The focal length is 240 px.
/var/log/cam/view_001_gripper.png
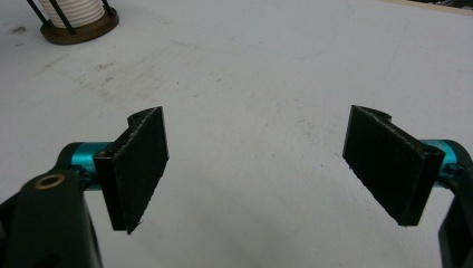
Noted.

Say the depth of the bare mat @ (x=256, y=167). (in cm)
Approx. 18.7 centimeters
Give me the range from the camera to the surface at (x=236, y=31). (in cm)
Approx. 32.8 centimeters
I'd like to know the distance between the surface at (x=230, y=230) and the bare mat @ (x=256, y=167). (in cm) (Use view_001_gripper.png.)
Approx. 5.1 centimeters
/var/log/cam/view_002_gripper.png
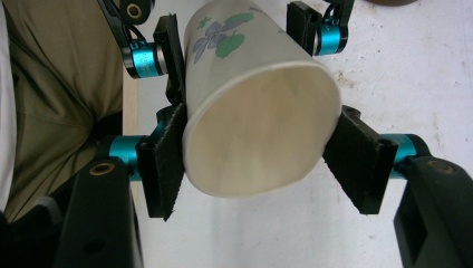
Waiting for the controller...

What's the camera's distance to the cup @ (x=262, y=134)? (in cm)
Approx. 11.4 centimeters
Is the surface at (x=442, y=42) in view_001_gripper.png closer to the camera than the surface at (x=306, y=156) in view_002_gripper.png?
Nope
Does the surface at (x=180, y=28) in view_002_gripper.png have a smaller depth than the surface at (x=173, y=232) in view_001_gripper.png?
Nope
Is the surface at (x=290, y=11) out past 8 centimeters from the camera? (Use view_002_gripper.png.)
Yep
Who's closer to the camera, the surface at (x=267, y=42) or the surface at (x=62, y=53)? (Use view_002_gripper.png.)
The surface at (x=267, y=42)
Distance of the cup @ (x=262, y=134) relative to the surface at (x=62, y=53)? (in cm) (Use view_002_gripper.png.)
Approx. 30.4 centimeters
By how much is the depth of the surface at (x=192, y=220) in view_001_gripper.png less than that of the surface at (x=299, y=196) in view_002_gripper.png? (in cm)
3.9 centimeters
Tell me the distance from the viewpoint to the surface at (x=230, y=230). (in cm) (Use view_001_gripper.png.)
Approx. 15.8 centimeters
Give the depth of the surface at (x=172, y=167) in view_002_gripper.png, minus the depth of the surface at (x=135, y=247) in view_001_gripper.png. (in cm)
-7.4 centimeters
